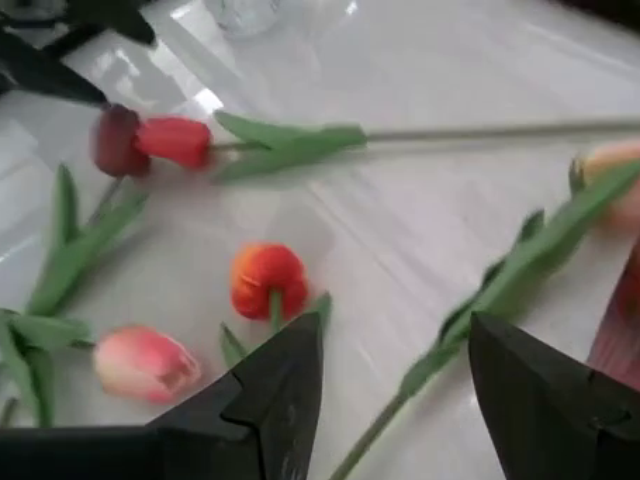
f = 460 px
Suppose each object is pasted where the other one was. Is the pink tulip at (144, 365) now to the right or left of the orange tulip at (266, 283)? right
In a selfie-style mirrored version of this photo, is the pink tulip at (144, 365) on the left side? no
